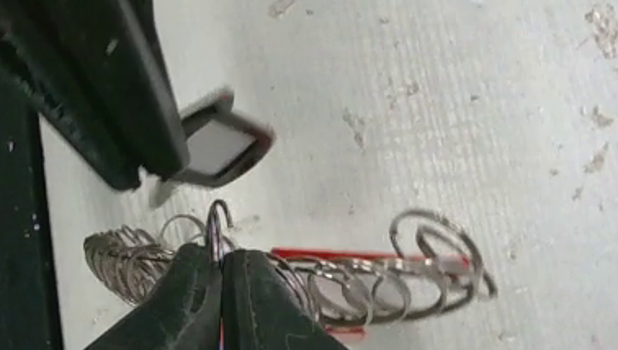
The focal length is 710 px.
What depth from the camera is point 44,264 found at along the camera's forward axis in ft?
0.910

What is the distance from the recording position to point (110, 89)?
0.107 metres

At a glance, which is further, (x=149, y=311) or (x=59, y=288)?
(x=59, y=288)

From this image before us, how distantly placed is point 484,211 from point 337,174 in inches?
2.19

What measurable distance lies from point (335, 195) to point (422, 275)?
0.043 metres

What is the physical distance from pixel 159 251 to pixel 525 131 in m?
0.145

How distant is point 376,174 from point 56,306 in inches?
5.39

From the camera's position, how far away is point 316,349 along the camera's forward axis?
8.9 cm

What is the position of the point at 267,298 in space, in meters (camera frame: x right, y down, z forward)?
(-0.007, 0.019, 0.108)

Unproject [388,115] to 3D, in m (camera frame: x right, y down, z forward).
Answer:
(0.030, -0.023, 0.279)

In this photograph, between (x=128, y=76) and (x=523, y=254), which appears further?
(x=523, y=254)

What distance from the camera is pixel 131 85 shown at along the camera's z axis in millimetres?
107

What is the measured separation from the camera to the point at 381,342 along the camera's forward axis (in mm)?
263

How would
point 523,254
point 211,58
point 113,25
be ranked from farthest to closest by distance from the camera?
point 211,58, point 523,254, point 113,25

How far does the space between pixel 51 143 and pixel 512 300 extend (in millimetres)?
190

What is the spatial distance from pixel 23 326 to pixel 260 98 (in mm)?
131

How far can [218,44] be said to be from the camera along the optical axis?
28.9 cm

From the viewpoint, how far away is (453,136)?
0.276 m

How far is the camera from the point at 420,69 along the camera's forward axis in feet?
0.923

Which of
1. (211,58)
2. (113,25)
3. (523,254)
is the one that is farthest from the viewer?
(211,58)

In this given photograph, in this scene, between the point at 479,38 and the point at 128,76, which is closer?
the point at 128,76

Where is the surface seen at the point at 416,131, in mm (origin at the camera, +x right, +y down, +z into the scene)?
(40, -16, 277)

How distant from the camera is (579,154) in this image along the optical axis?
0.890 ft
